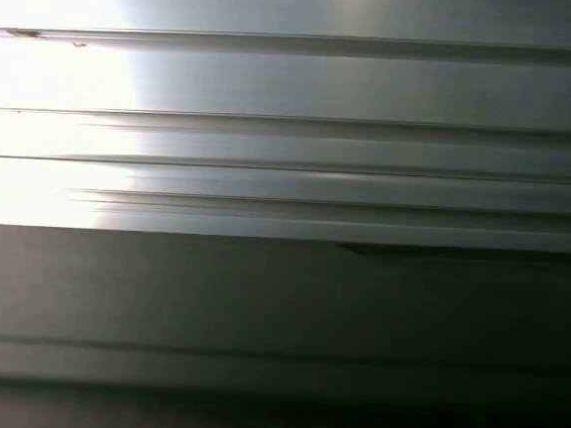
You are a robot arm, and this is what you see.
> Compute the norm of the vector from point 463,115 to point 120,96. (Unit: inches)
About 6.9 inches
> What distance is point 568,91 from the camera at in inches?
About 7.7 inches
> Depth to point 120,96, please. (Unit: inches)
About 7.8 inches
> Quick sanity check: point 487,70 more than 4 inches out from the camera?
Yes
> camera to point 486,69 distance pls
(Unit: inches)
About 7.7 inches
> From this vantage point, how far off is point 463,115 in inches?
About 7.8 inches
